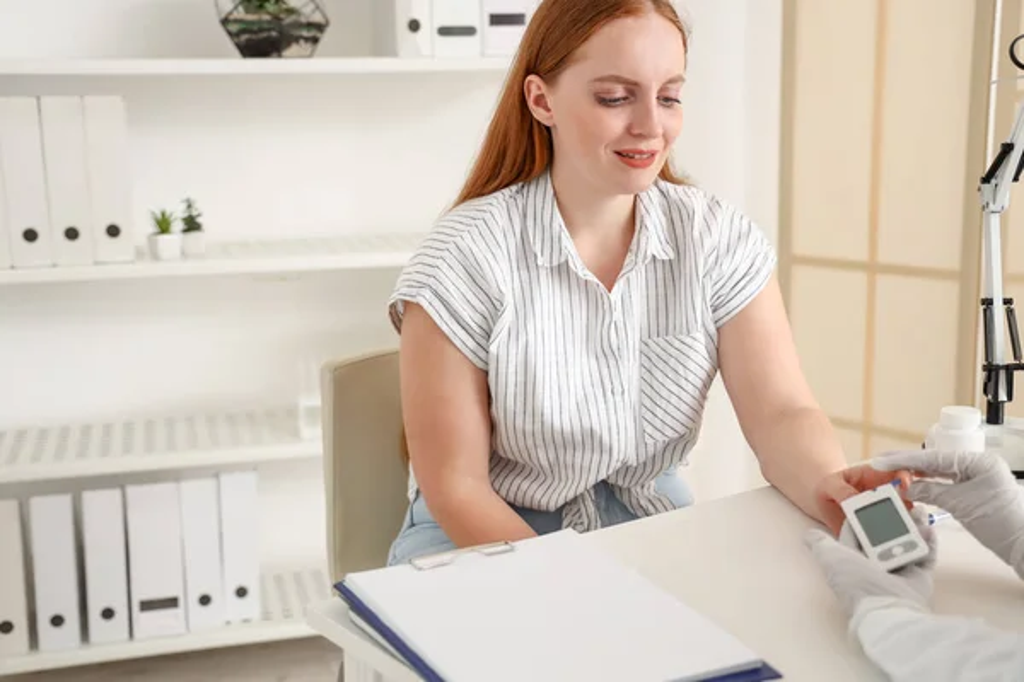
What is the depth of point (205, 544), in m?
2.488
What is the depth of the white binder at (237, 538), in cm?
251.0
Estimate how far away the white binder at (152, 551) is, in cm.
246.5
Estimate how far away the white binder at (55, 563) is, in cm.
242.0
